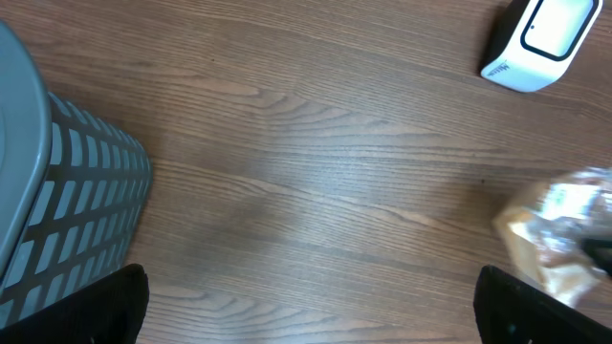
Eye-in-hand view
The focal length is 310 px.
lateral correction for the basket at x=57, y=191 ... Left.
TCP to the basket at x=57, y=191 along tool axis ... 9.8 centimetres.
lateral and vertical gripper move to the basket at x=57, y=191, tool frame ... 15.7 centimetres left, 2.4 centimetres down.
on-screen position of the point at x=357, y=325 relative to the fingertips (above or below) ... Below.
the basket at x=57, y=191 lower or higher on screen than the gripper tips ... Higher.
